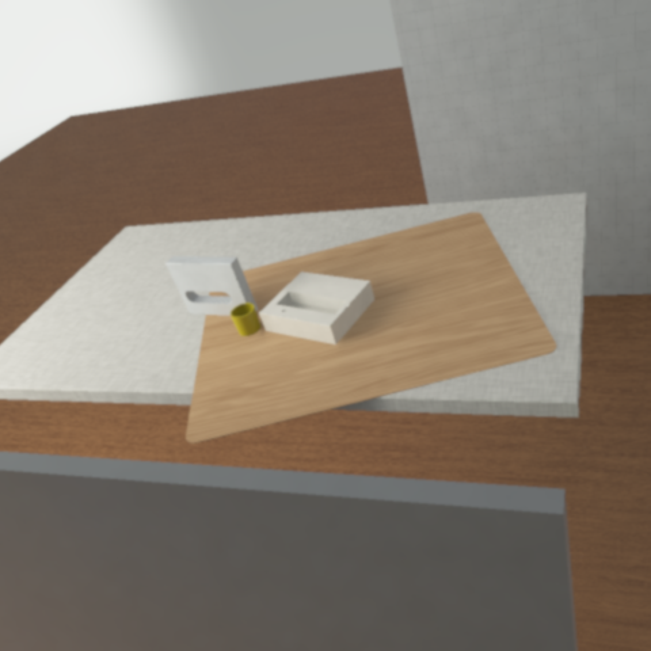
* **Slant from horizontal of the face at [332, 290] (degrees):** 2°
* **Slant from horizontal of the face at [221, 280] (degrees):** 90°
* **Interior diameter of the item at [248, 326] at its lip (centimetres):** 4 centimeters
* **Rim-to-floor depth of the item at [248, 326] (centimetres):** 3 centimeters
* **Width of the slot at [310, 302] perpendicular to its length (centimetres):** 4 centimeters
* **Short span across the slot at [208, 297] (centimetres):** 3 centimeters
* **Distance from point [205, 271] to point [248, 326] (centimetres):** 12 centimeters
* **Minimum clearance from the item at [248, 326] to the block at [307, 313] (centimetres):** 1 centimeter
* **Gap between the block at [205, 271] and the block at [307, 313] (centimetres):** 5 centimeters
